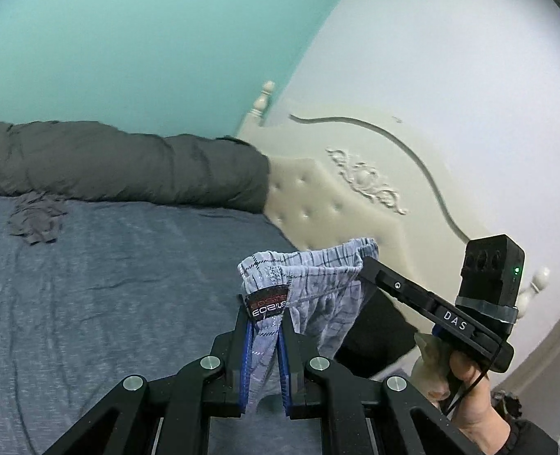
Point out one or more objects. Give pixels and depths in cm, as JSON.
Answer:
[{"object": "bed", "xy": [97, 294], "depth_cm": 44.5}]

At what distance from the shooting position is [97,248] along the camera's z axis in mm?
543

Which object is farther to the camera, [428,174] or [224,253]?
[224,253]

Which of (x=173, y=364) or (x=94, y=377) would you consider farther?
(x=173, y=364)

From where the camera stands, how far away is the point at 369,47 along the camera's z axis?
2.823ft

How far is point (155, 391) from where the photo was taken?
64mm

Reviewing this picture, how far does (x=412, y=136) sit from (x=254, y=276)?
784 mm

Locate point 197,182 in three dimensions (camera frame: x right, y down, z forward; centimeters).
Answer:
(-28.9, -16.4, 86.5)

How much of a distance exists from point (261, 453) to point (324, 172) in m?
0.870

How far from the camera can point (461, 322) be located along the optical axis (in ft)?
0.454

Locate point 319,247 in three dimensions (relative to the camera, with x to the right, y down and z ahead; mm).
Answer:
(144, 73, 925)

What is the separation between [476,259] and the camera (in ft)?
0.665

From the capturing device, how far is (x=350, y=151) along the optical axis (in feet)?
2.800

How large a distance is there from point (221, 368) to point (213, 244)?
76.8 centimetres

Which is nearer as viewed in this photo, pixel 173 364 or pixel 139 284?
pixel 173 364

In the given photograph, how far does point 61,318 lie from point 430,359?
23.55 inches

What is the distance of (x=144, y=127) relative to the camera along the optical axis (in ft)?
3.065

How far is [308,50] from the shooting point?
1089 mm
